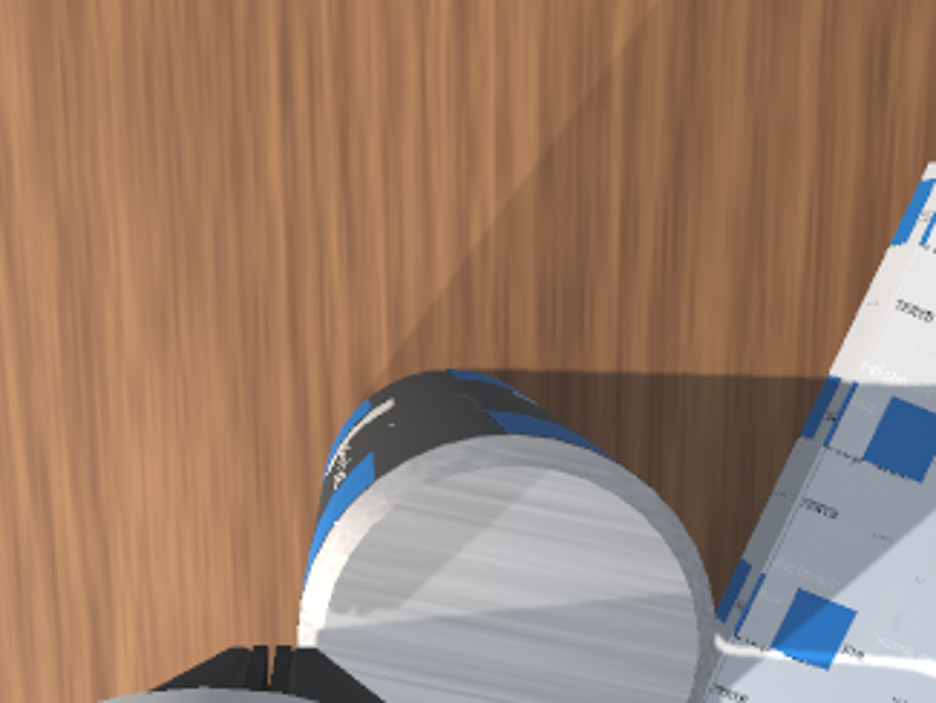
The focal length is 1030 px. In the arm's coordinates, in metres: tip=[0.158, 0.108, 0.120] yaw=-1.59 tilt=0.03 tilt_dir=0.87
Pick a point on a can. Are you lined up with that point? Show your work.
Can: at (508, 592)
Going straight down, the gripper lands at: (313, 498)
Gap right in the picture: about 0.036 m
Gap up in the picture: about 0.013 m (measured in the arm's xy plane; from this camera angle, the point appears below the landing spot)
Picture right, in the arm's axes = (cos(yaw), sin(yaw)) = (cos(-1.59), sin(-1.59)) = (-0.019, -1.000)
Picture up, in the arm's axes = (-sin(yaw), cos(yaw)) = (1.000, -0.019)
Move = gap right * picture right + gap up * picture up = 0.036 * (-0.019, -1.000) + 0.013 * (1.000, -0.019) = (0.012, -0.036) m
Target = tip + move = (0.158, 0.108) + (0.012, -0.036) = (0.170, 0.072) m
Distance to move = sqrt(0.012^2 + (-0.036)^2) = 0.038 m
Lined up (within 0.02 m)? 0.038 >= 0.02, so no
